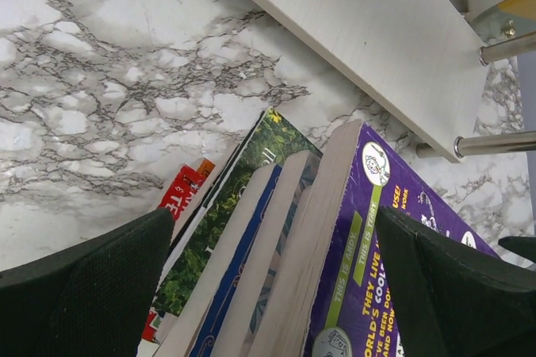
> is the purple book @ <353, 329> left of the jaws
no
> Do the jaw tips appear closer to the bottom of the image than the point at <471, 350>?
No.
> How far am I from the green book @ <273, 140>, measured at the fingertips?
The green book @ <273, 140> is located 109 mm from the end effector's fingertips.
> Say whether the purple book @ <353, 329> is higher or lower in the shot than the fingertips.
The purple book @ <353, 329> is lower in the shot.
